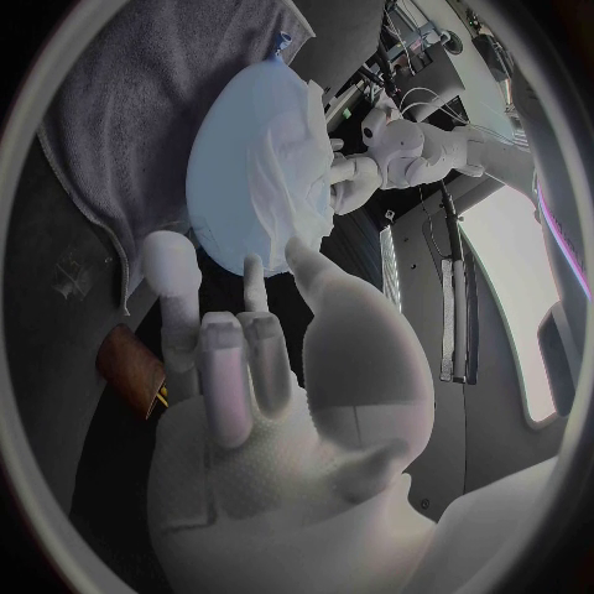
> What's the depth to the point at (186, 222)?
The point at (186, 222) sits about 24.3 cm away.
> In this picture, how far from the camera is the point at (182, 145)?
Close to 12.8 cm.
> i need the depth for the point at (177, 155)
13.2 cm from the camera.
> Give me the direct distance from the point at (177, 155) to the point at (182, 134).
Close to 2.2 cm.
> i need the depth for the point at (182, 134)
Maybe 11.7 cm.
